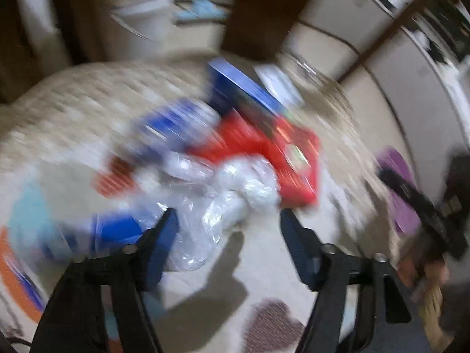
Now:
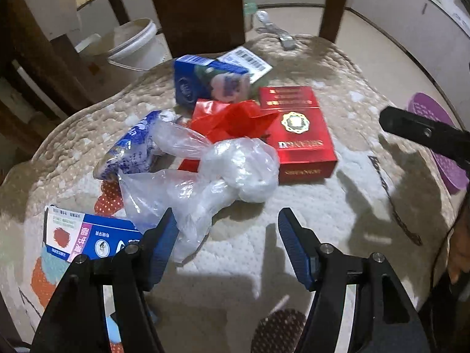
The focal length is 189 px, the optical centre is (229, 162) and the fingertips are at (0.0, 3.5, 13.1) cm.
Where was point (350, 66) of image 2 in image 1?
[350, 114]
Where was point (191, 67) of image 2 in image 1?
[232, 84]
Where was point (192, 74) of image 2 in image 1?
[230, 88]
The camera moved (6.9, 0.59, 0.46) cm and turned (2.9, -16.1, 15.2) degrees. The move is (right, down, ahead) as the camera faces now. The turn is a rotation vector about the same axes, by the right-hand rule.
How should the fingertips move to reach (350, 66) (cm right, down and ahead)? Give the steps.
Match in image 1: (350, 114)
Lens distortion: too large to triangulate
Depth by eye ≈ 19.9 cm
Right of the camera ≈ 17.1 cm
Down from the camera ≈ -13.5 cm
From the fingertips = (right, down, depth) - fingertips = (17.1, -13.5, 19.9) - (0.0, 3.5, 13.1) = (17.1, -17.0, 6.8) cm
Between the fingers? no
